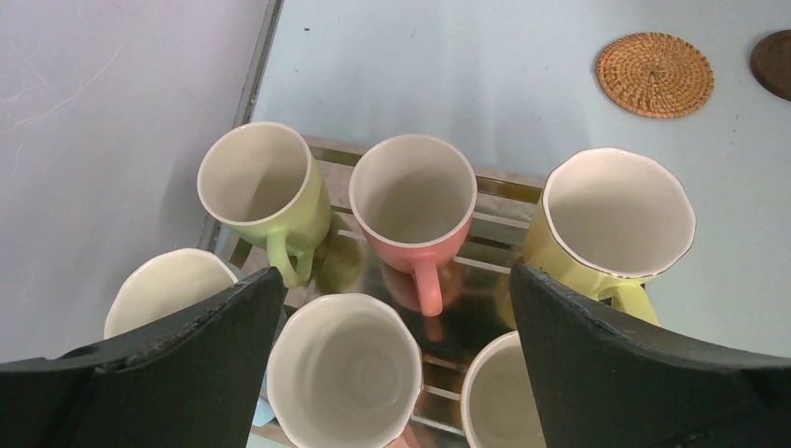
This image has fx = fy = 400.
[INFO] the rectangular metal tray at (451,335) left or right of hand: right
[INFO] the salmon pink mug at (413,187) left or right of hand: right
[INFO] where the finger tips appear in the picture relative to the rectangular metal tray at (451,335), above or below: above
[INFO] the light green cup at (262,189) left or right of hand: left
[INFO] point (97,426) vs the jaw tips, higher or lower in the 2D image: lower
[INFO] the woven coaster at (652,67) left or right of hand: right
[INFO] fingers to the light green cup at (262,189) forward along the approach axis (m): 0.155
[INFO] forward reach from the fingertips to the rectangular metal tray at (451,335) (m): 0.057
